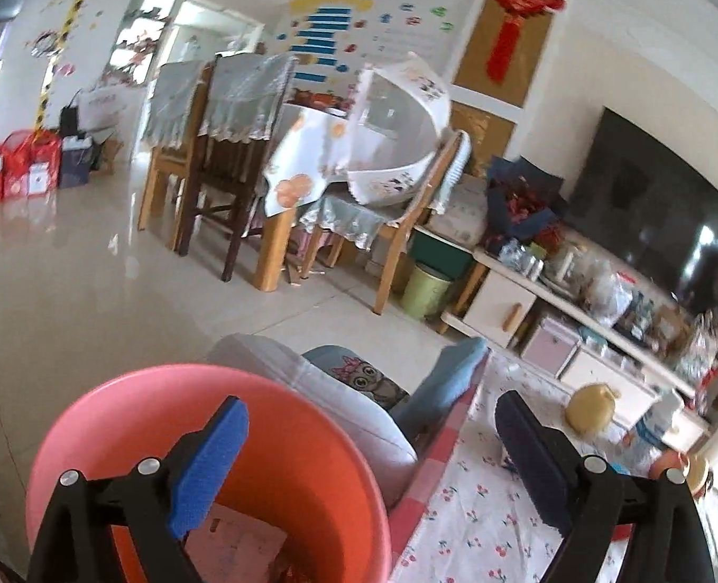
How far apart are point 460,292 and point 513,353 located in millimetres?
388

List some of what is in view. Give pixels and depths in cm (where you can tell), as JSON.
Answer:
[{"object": "wipes packet", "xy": [238, 559], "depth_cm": 20.1}, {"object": "pink bin", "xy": [85, 427]}, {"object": "red wrapper", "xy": [295, 582], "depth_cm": 20.7}, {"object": "grey cushion", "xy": [334, 396], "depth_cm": 29.0}]

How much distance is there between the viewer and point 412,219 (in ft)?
4.354

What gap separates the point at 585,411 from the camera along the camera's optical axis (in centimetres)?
35.8

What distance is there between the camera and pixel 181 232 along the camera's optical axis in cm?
133.5

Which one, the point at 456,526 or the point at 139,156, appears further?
the point at 139,156

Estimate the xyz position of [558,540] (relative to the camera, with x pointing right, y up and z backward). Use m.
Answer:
(0.188, -0.235, -0.195)

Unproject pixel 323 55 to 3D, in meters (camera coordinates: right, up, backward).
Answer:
(-0.257, 1.632, -1.799)

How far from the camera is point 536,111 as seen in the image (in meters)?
1.303

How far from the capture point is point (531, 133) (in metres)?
1.349

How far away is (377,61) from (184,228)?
1495 millimetres

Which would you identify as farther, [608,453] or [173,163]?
[173,163]

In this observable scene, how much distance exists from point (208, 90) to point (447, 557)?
149.6 cm

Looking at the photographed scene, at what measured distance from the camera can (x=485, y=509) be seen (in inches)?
8.79

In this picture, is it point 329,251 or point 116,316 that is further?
point 329,251

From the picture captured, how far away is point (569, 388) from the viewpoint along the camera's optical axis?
4.009 ft

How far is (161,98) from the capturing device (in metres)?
1.108

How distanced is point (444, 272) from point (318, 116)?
905 mm
